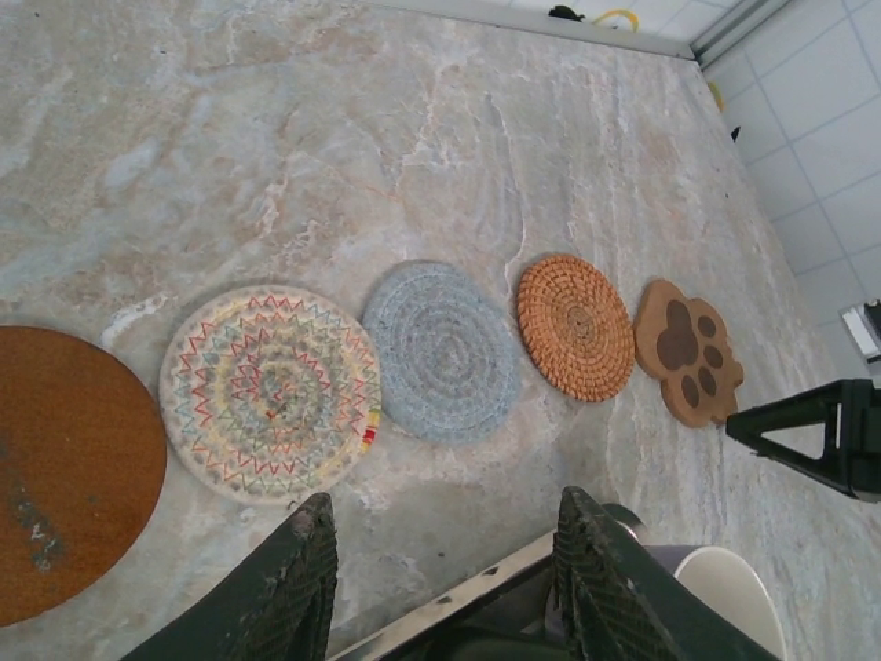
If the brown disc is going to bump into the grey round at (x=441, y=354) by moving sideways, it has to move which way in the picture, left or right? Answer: Right.
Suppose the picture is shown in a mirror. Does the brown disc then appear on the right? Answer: Yes.
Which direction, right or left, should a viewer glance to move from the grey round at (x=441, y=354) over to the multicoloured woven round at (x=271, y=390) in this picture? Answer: Left.
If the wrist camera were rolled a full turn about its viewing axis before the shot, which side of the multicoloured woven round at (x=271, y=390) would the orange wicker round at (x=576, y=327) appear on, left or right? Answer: Right.
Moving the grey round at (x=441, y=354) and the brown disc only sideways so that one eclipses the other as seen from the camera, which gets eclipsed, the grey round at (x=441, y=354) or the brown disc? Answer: The grey round.
